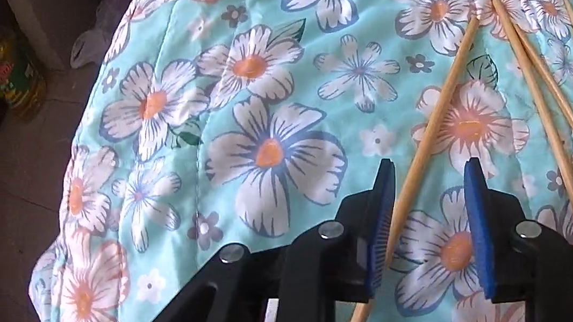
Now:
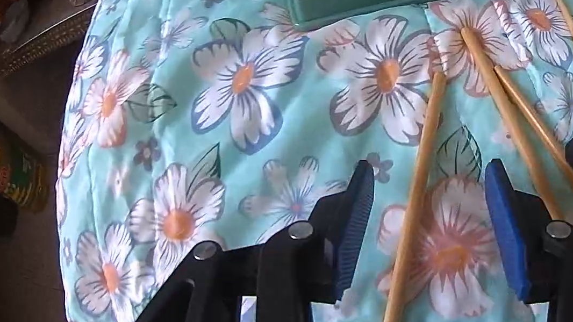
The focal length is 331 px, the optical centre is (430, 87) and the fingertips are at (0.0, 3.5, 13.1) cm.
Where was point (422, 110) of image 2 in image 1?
[460, 37]
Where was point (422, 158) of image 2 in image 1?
[456, 64]
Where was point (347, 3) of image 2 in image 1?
out of view
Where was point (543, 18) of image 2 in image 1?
[552, 8]
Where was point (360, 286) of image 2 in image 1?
[398, 130]
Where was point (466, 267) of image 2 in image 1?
[481, 140]
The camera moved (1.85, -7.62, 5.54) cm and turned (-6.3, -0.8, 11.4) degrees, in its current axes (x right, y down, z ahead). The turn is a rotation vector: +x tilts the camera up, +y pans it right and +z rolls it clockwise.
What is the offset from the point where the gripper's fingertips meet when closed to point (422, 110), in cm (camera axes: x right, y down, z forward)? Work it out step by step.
Match in image 1: (460, 37)
Lens distortion: small
Without the rotation = (460, 37) rotated by (6.3, 0.8, -11.4) degrees = (451, -6)
Shift in y = -6 - 110 = -116 px
Pixels from centre = -6 - 87 = -93 px
Depth = (focal length * move down - pixels from centre * move ahead) / shift = (331 * (-7.62) - (-93) * 5.54) / (-116) = (-2522.22 - (-515.22)) / (-116) = -2007 / (-116) = 17.3 cm
Right of the camera = (x - centre x) * depth / focal length = (422 - 430) * 17.3 / 331 = -0.4 cm
Down from the camera = (y - centre y) * depth / focal length = (110 - 87) * 17.3 / 331 = 1.2 cm
Offset = (right, down, depth) - fingertips = (-0.4, 1.2, 17.3) - (0.0, 3.5, 13.1) = (-0.4, -2.3, 4.2) cm
If I closed now, would that point be between the fingertips? no
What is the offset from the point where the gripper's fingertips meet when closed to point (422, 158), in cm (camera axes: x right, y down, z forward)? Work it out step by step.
Match in image 1: (456, 64)
Lens distortion: small
Without the rotation = (456, 64) rotated by (6.3, 0.8, -11.4) degrees = (452, 22)
Shift in y = 22 - 158 = -136 px
Pixels from centre = 22 - 87 = -65 px
Depth = (focal length * move down - pixels from centre * move ahead) / shift = (331 * (-7.62) - (-65) * 5.54) / (-136) = (-2522.22 - (-360.1)) / (-136) = -2162.12 / (-136) = 15.9 cm
Right of the camera = (x - centre x) * depth / focal length = (422 - 430) * 15.9 / 331 = -0.4 cm
Down from the camera = (y - centre y) * depth / focal length = (158 - 87) * 15.9 / 331 = 3.4 cm
Offset = (right, down, depth) - fingertips = (-0.4, 3.4, 15.9) - (0.0, 3.5, 13.1) = (-0.4, -0.1, 2.8) cm
If I closed now, would that point be between the fingertips? no
